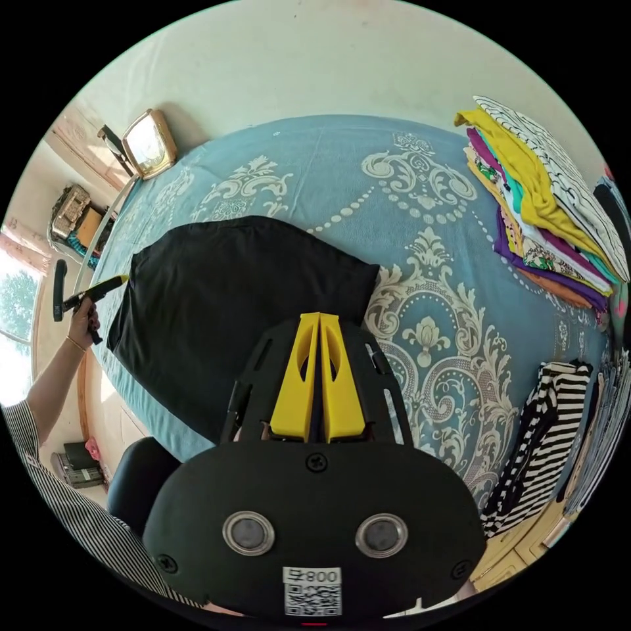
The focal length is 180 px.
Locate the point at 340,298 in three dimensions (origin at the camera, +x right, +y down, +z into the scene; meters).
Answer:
(0.028, -0.027, 0.221)

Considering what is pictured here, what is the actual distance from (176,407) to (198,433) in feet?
0.203

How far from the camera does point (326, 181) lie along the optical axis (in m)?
0.287

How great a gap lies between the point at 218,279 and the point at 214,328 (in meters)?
0.082

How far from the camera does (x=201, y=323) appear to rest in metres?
0.261

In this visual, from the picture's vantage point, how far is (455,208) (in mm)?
229

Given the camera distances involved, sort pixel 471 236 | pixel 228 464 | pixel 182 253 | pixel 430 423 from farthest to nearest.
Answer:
pixel 182 253, pixel 471 236, pixel 430 423, pixel 228 464

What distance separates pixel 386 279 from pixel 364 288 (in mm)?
33

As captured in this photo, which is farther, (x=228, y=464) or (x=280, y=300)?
(x=280, y=300)

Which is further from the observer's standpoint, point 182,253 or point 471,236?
point 182,253

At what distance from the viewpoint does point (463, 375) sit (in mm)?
178

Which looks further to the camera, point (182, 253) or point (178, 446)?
point (182, 253)

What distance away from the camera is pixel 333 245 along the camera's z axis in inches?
9.89

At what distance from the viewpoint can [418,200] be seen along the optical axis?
0.244 meters

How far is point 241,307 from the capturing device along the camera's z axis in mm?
250

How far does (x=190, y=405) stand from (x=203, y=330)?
0.402 feet

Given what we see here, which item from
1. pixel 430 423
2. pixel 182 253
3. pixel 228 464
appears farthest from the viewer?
pixel 182 253

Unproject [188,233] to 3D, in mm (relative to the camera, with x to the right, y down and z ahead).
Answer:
(-290, -196, 327)

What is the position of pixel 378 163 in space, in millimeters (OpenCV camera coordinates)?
(120, -312, 277)

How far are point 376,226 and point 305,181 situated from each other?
0.576 ft

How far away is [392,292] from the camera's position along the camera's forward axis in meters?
0.219

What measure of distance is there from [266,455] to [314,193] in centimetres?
36.0

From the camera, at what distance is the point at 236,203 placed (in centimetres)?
32.2
